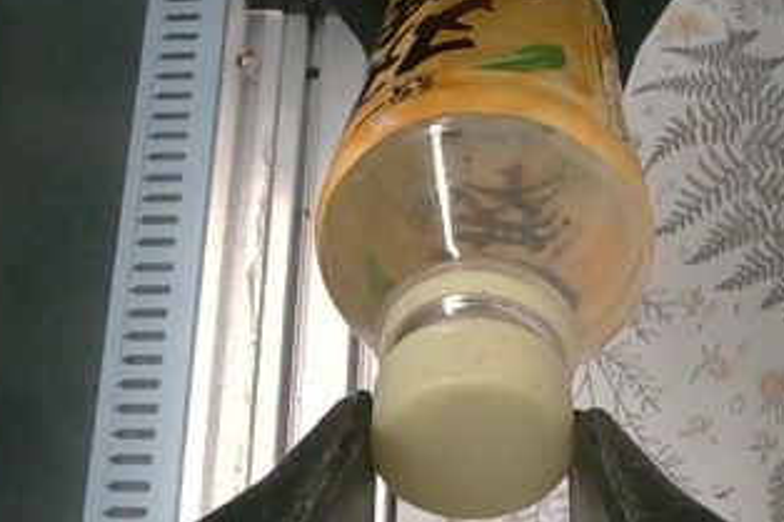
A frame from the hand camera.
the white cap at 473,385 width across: 2.8 cm.
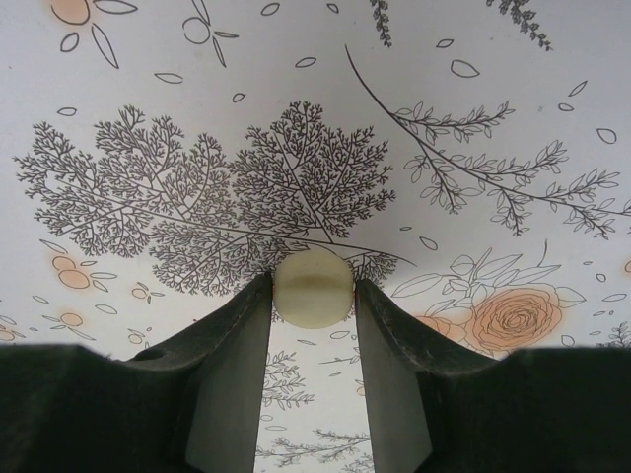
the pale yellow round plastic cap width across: 2.8 cm.
